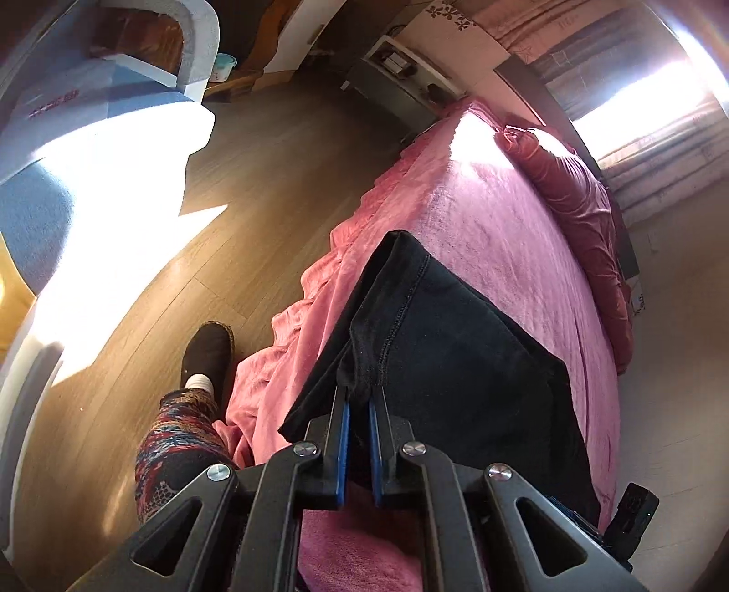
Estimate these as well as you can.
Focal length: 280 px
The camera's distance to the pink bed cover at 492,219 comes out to forty-three centimetres.
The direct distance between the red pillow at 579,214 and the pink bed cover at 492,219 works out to eighty-eight centimetres.
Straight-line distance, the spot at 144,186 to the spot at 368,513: fifty-four centimetres.
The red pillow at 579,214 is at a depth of eighty-seven centimetres.
